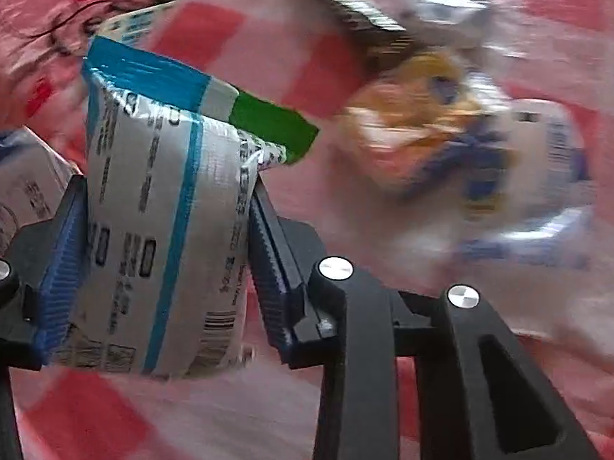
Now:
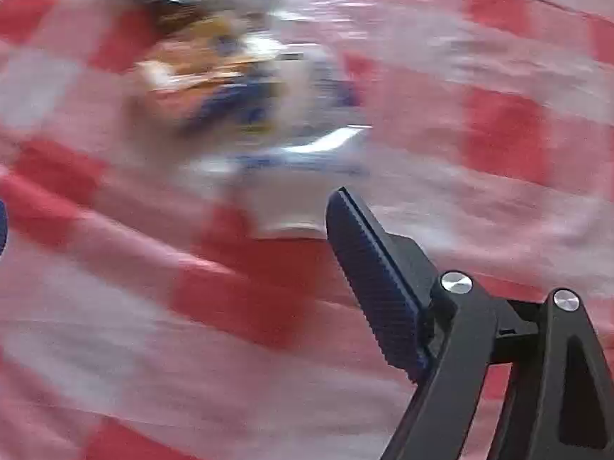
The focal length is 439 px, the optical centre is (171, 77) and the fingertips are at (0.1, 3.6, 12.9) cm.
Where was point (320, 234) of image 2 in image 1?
[546, 343]
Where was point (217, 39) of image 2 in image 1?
[432, 81]
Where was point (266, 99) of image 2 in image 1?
[499, 170]
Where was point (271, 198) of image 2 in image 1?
[497, 294]
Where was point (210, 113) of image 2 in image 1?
[429, 178]
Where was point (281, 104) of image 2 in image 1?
[513, 176]
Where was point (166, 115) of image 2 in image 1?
[382, 180]
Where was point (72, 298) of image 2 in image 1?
[245, 387]
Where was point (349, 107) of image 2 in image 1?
[583, 182]
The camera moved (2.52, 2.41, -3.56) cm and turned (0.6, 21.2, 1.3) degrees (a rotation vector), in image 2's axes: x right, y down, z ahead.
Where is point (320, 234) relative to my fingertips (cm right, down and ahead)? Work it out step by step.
Match in image 1: (546, 343)
Lens distortion: too large to triangulate
Depth by eye ≈ 16.1 cm
Right of the camera ≈ 6.0 cm
Down from the camera ≈ 6.3 cm
Offset = (right, down, depth) - fingertips = (6.0, 6.3, 16.1) - (0.1, 3.6, 12.9) = (5.9, 2.7, 3.2) cm
Between the fingers? no
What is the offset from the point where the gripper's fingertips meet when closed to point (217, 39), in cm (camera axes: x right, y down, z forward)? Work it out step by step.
Match in image 1: (432, 81)
Lens distortion: significant, but it mostly cancels in the depth
With the camera's turn undone = (432, 81) rotated by (-0.6, -21.2, -1.3) degrees = (245, 81)
Parallax in y = 81 - 39 = 42 px
Pixels from centre = 81 - 77 = 4 px
Depth = (focal length * move down - pixels from centre * move ahead) / parallax = (439 * 2.41 - 4 * (-3.56)) / 42 = (1057.99 - (-14.24)) / 42 = 1072.23 / 42 = 25.5 cm
Right of the camera = (x - centre x) * depth / focal length = (217 - 171) * 25.5 / 439 = 2.7 cm
Down from the camera = (y - centre y) * depth / focal length = (39 - 77) * 25.5 / 439 = -2.2 cm
Offset = (right, down, depth) - fingertips = (2.7, -2.2, 25.5) - (0.1, 3.6, 12.9) = (2.6, -5.8, 12.6) cm
Between the fingers? no
